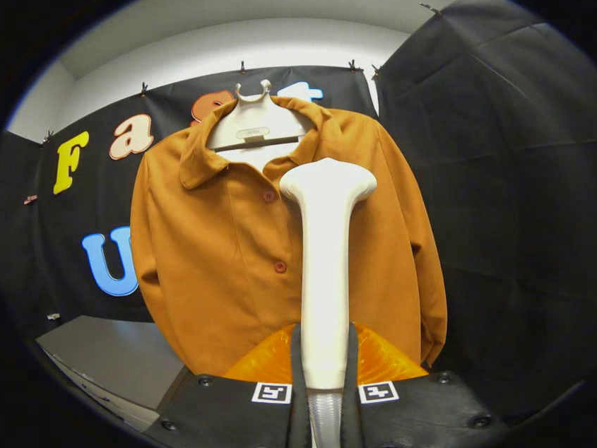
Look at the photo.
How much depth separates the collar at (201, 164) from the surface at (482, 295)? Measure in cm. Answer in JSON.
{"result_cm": 20.4}
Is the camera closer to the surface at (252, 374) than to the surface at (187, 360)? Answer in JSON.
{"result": true}
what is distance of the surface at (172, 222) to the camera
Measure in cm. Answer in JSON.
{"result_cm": 28.6}
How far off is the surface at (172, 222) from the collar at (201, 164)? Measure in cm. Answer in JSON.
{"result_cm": 9.7}
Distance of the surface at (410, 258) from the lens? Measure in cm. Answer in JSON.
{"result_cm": 29.9}
